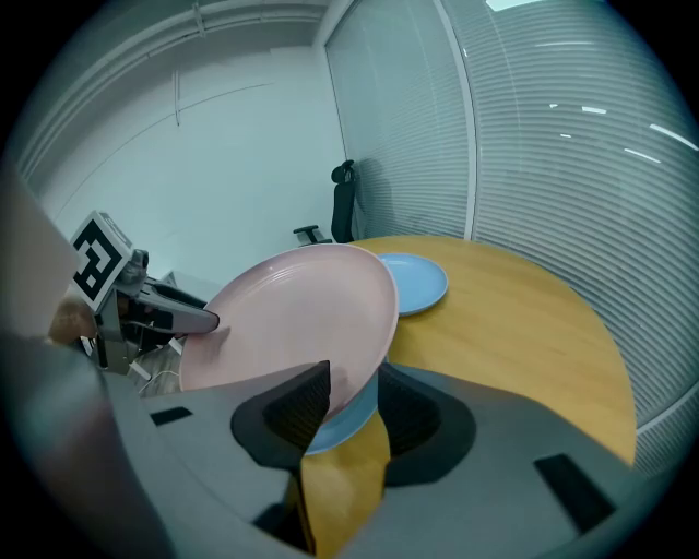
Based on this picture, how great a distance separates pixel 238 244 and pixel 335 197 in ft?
3.486

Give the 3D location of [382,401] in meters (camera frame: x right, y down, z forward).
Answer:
(0.020, 0.077, 0.089)

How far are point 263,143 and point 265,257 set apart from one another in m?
1.091

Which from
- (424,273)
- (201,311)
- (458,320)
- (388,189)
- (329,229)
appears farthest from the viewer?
(329,229)

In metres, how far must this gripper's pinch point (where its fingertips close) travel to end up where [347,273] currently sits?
0.101

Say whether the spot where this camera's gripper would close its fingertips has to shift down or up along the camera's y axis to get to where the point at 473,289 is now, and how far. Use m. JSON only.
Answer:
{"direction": "up", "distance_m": 0.029}

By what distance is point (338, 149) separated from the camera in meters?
1.315

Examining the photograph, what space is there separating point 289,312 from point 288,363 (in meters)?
0.059

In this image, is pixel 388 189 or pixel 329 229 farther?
pixel 329 229

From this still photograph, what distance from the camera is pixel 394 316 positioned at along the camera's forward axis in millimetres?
124

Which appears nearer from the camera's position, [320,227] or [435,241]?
[435,241]

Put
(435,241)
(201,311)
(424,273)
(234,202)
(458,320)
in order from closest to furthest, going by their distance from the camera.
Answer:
1. (201,311)
2. (458,320)
3. (424,273)
4. (435,241)
5. (234,202)

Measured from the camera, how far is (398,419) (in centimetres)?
7.4

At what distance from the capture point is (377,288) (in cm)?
15.6

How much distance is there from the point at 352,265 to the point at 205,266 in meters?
1.907

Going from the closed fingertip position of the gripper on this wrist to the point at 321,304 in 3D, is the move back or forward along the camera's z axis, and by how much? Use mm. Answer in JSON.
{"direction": "forward", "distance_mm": 70}

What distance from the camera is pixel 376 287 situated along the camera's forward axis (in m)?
0.157

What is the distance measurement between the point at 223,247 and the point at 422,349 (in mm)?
1840

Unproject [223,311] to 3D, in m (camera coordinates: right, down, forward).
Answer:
(-0.171, 0.043, 0.186)

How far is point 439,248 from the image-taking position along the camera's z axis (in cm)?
55.4

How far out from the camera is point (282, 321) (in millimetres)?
175

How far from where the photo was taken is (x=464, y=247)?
20.94 inches

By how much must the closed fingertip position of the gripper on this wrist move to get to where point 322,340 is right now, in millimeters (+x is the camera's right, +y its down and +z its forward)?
(-20, 4, 42)

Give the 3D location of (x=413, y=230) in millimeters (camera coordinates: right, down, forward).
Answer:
(385, -305, 971)

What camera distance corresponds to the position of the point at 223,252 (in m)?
1.396

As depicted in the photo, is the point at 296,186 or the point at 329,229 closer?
the point at 296,186

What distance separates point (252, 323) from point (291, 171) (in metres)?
1.606
